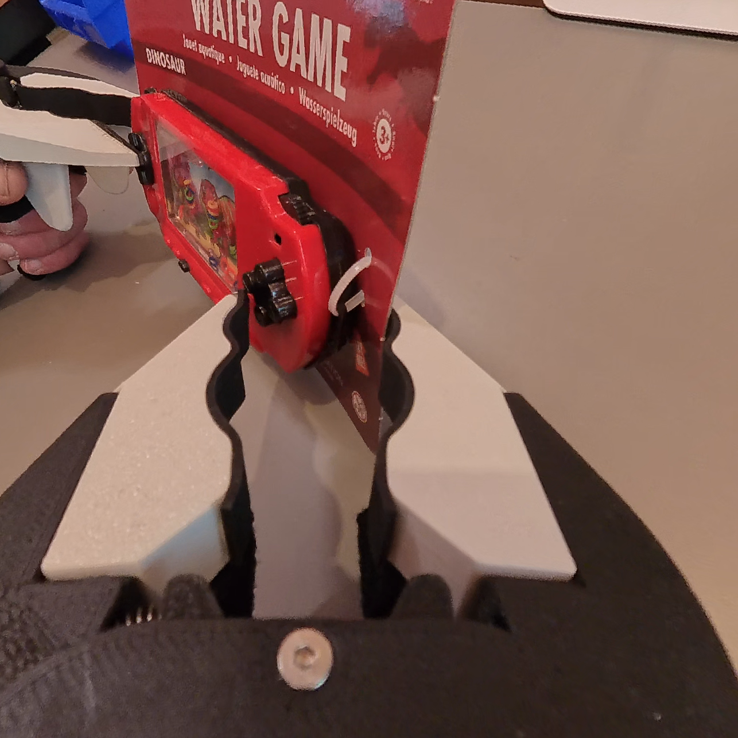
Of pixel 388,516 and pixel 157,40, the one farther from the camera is pixel 157,40.
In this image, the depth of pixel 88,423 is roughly 79 millimeters.
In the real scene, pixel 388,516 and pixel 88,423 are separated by 56 millimeters, point to point.
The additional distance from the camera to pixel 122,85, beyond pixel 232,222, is 273 millimeters.
